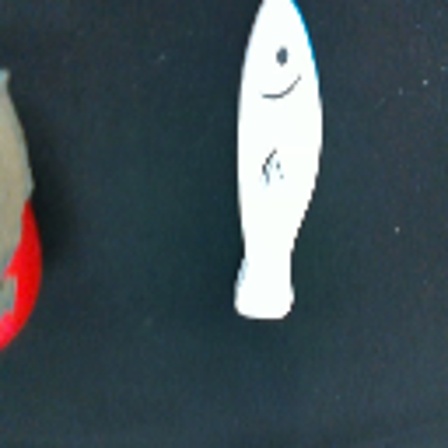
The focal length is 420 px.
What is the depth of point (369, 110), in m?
0.17
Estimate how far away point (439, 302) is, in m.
0.21
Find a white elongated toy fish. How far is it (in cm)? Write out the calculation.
Pixel: (281, 113)
Edges: (238, 158), (315, 160)
Size in the image = √((315 - 238)² + (160 - 158)²) = 77 px
Physical size ≈ 3.0 cm
Depth = focal length × physical size / size in the image = 420 × 3.0 / 77 = 16.4 cm
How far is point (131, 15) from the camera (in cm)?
15.8
